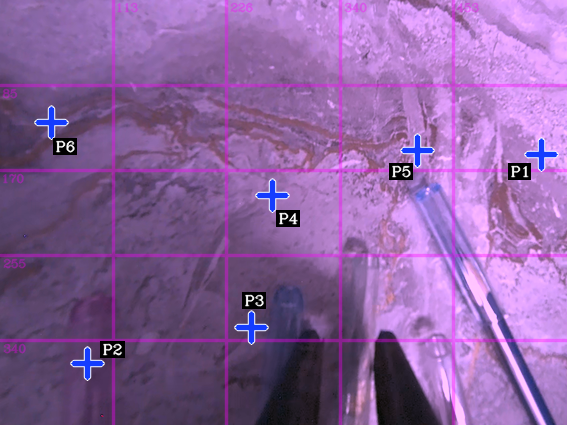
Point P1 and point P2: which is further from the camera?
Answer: point P1
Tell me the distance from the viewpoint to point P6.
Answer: 10cm
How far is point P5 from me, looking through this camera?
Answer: 11cm
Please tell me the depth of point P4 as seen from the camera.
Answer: 10cm
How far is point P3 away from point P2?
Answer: 4cm
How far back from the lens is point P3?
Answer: 10cm
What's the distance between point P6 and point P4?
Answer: 6cm
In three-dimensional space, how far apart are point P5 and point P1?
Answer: 6cm
